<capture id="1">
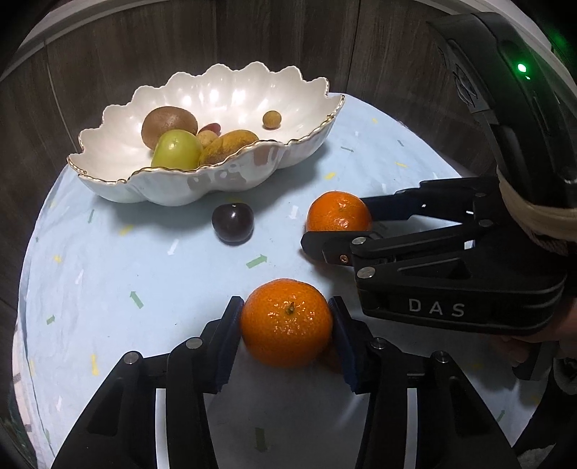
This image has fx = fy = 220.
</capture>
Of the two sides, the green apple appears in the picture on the left.
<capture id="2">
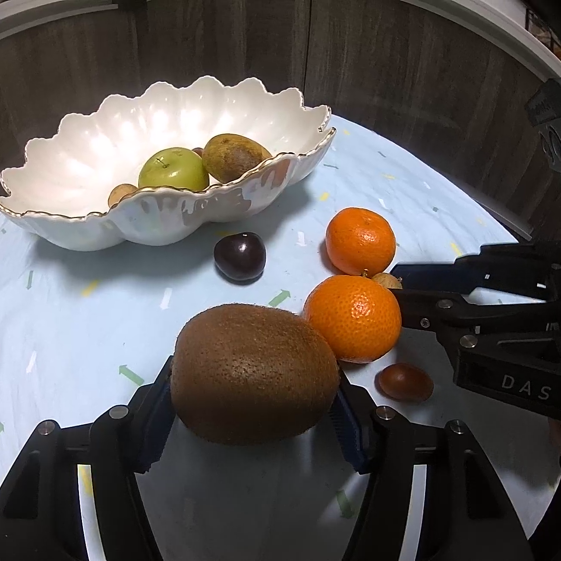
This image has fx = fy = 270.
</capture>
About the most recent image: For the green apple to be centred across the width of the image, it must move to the right.
